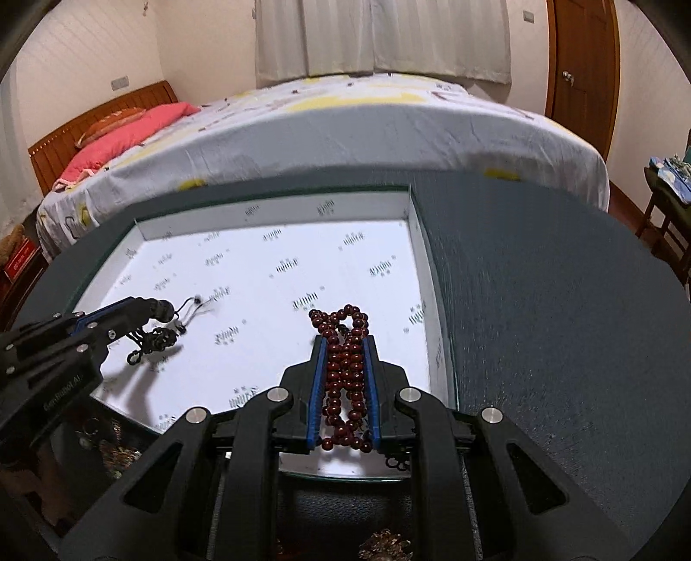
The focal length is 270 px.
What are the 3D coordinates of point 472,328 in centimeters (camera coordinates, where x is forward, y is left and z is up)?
(15.7, -8.3, -3.3)

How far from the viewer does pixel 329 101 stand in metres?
0.419

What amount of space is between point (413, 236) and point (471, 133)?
27.4cm

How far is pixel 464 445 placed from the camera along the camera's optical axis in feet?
0.205

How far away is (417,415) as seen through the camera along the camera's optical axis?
0.227 ft

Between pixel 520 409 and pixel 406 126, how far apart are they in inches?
15.36

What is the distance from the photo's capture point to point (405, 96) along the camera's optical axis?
0.408 m

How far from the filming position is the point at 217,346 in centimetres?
15.9

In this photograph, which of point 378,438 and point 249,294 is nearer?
point 378,438

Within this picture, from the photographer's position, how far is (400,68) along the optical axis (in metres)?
1.232

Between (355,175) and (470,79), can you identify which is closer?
(355,175)

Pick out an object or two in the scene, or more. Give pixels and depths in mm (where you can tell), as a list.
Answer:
- pink pillow (130,138)
- shallow tray (277,214): 242 mm
- dark beads (156,341): 145 mm
- bed (367,125): 363 mm
- dark round table (540,281): 179 mm

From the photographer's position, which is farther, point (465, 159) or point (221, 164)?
point (221, 164)

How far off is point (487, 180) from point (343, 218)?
0.249 metres

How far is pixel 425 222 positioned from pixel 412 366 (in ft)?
0.312

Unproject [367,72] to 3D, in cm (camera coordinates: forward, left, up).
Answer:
(128.1, -14.2, 127.8)

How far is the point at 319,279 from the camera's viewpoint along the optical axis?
194mm

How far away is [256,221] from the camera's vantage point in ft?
0.816
